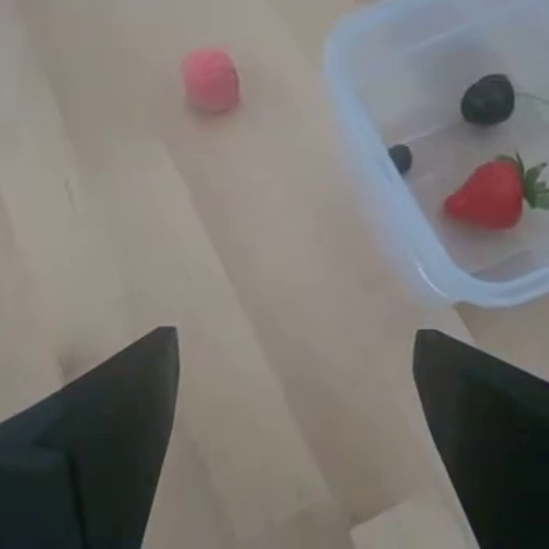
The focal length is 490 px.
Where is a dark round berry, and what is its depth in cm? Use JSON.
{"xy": [488, 104], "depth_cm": 25.2}
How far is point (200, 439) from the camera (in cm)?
23.5
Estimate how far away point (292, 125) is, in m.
0.274
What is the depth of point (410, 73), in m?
0.280
